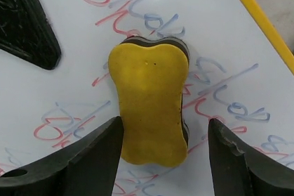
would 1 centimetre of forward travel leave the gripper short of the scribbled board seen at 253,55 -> yes
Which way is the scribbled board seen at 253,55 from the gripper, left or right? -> right
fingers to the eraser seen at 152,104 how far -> 1.5 centimetres
